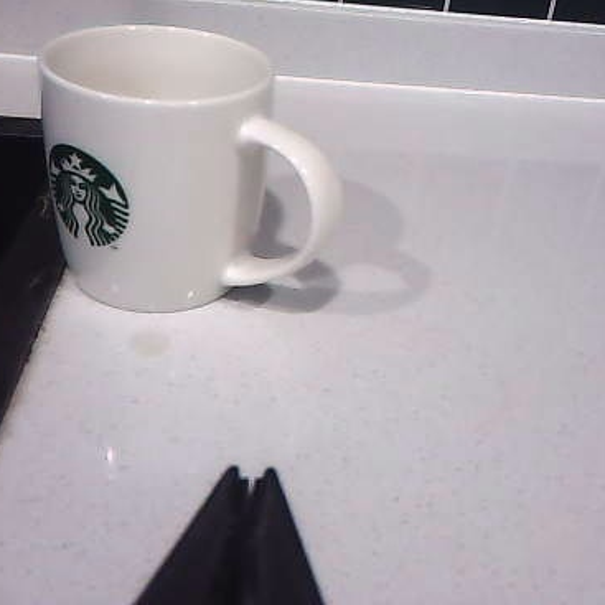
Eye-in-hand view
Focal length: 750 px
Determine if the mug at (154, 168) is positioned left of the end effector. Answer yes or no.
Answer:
Yes.
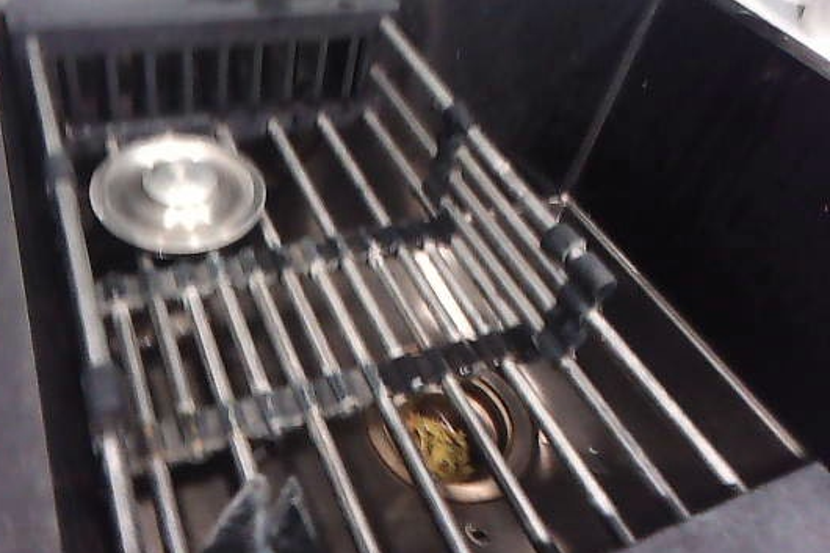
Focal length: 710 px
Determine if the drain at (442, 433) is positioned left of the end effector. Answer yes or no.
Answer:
No.
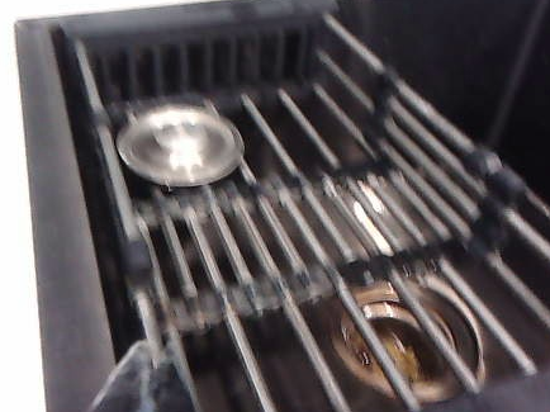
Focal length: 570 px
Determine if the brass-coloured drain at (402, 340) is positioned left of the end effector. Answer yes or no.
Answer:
No.
